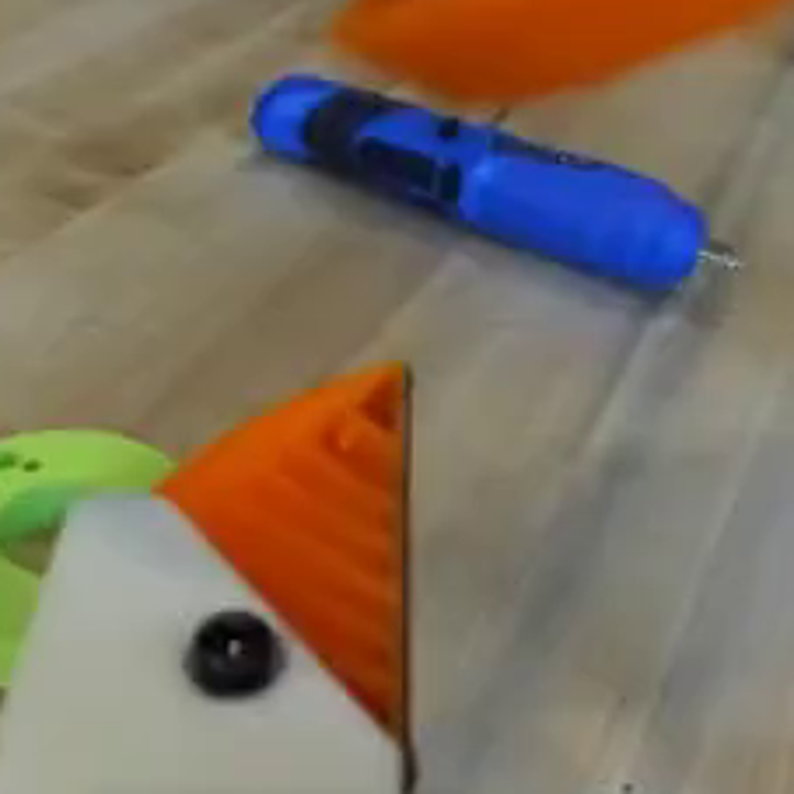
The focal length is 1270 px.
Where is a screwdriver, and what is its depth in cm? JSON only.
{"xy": [561, 204], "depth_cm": 53.2}
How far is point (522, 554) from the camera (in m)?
0.408
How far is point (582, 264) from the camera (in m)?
0.543
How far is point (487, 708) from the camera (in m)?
0.357
